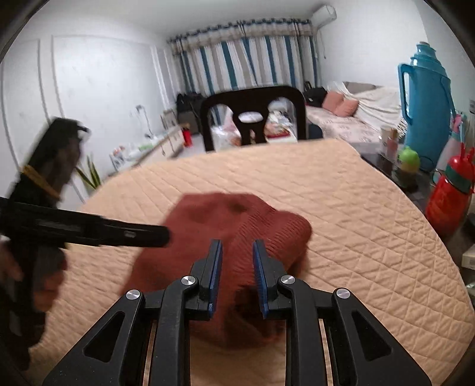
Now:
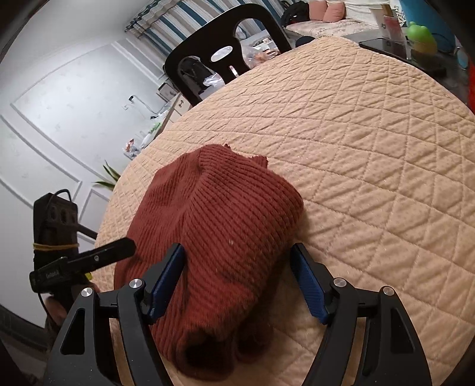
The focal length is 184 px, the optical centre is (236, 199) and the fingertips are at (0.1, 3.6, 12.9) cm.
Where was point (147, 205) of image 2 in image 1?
[180, 216]
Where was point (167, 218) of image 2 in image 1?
[207, 234]
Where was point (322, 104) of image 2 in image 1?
[325, 195]
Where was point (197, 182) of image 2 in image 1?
[237, 216]
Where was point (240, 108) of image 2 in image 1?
[261, 174]
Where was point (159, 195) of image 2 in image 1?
[193, 213]
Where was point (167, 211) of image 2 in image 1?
[204, 227]
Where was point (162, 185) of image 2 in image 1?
[196, 206]
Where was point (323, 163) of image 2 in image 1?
[320, 231]
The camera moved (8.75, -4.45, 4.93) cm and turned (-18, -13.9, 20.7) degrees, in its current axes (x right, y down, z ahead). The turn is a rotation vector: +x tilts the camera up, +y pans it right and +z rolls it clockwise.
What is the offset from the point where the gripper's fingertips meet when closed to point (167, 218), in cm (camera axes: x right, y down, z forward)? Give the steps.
Match in image 1: (207, 234)
Lens distortion: small
Without the rotation = (207, 234) rotated by (18, 13.9, -20.7) degrees = (255, 176)
Shift in x = 255 - 167 = 88 px
Pixels from centre = 255 - 236 = 19 px
Depth = (focal length * move right - pixels from centre * move ahead) / shift = (184 * 8.75 - 19 * 4.93) / 88 = (1610 - 93.67) / 88 = 1516.33 / 88 = 17.2 cm
Right of the camera ~ -6.8 cm
Down from the camera ~ 1.9 cm
From the fingertips = (right, down, depth) - fingertips = (-6.8, 1.9, 17.2) - (0.1, 3.6, 12.9) = (-6.9, -1.7, 4.3) cm
If I closed now, would that point be between the fingertips? no
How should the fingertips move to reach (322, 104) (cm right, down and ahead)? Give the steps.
Match in image 1: (325, 195)
Lens distortion: significant, but it mostly cancels in the depth
Without the rotation = (325, 195) rotated by (18, 13.9, -20.7) degrees = (379, 79)
Shift in x = 379 - 322 = 57 px
Pixels from centre = 379 - 236 = 143 px
Depth = (focal length * move right - pixels from centre * move ahead) / shift = (184 * 8.75 - 143 * 4.93) / 57 = (1610 - 704.99) / 57 = 905.01 / 57 = 15.9 cm
Right of the camera ~ 9.2 cm
Down from the camera ~ -10.0 cm
From the fingertips = (right, down, depth) - fingertips = (9.2, -10.0, 15.9) - (0.1, 3.6, 12.9) = (9.1, -13.6, 3.0) cm
If I closed now, would that point be between the fingertips? no
